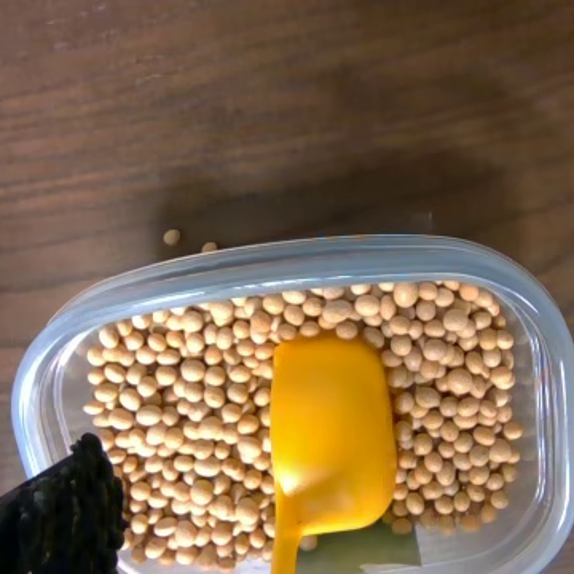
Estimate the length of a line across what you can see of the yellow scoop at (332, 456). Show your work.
Real size: about 6.2 cm
Edge pixels: (331, 333), (334, 531)
Size in the image = sqrt((334 - 331)^2 + (531 - 333)^2) = 198 px
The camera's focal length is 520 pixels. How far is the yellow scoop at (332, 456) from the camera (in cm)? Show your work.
Distance from the camera = focal length * real size / size in the image = 520 * 6.2 / 198 = 16.3 cm
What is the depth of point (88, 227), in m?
0.205
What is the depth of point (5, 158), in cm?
19.8
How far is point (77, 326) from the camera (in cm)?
14.3
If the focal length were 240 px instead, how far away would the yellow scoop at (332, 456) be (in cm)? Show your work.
Distance from the camera = focal length * real size / size in the image = 240 * 6.2 / 198 = 7.5 cm
